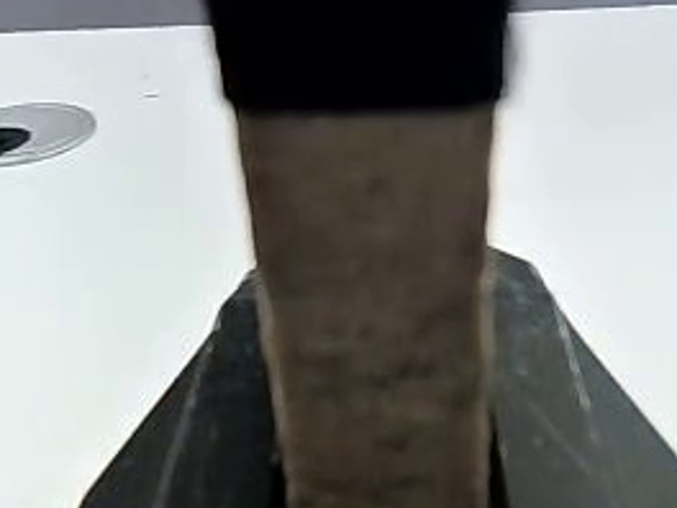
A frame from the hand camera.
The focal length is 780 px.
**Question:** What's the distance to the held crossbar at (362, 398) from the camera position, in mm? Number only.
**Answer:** 54

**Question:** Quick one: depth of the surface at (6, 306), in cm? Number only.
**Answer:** 23.2

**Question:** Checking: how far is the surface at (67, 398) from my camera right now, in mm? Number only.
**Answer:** 198

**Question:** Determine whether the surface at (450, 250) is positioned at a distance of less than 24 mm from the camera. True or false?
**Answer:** False.

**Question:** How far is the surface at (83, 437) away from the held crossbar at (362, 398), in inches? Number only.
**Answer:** 5.8

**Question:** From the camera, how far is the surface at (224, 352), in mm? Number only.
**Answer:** 73

